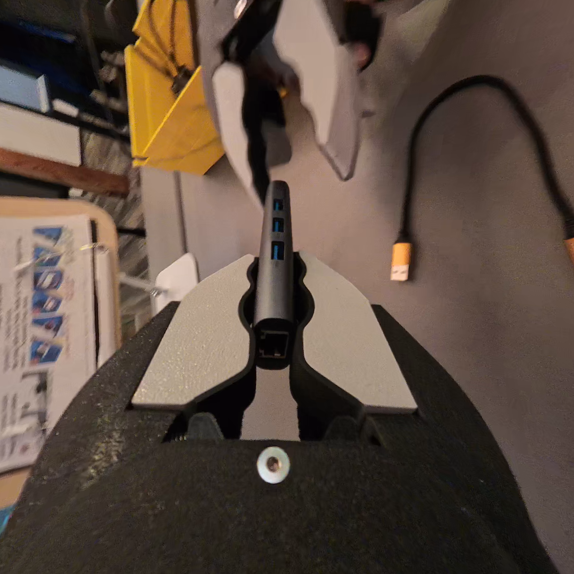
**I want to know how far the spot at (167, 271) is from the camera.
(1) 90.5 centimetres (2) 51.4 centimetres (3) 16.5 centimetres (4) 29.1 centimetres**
2

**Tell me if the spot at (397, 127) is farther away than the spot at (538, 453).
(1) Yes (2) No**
1

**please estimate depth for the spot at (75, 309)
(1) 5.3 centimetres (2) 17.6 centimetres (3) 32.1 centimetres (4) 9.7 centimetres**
3

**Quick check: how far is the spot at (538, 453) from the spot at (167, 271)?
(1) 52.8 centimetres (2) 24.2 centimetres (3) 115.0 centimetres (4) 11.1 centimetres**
1

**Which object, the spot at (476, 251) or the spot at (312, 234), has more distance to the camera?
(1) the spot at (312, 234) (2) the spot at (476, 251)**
1

